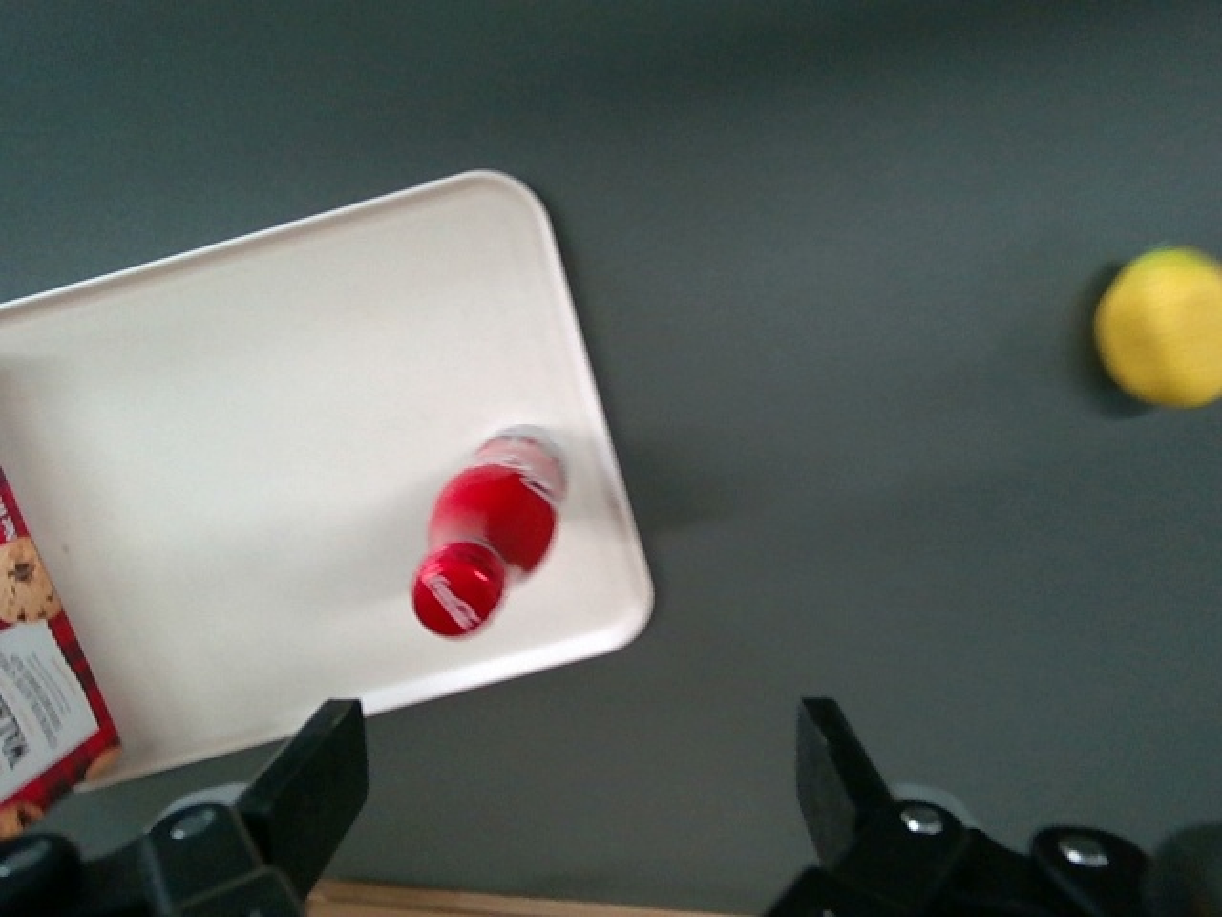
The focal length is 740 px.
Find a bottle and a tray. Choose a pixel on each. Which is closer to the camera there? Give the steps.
Bottle: at (491, 533), depth ≈ 27.1 cm
Tray: at (251, 423), depth ≈ 39.1 cm
Comparison: 27.1 < 39.1
Answer: bottle
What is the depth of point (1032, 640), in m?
0.435
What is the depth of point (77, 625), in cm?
40.6
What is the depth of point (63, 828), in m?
0.430
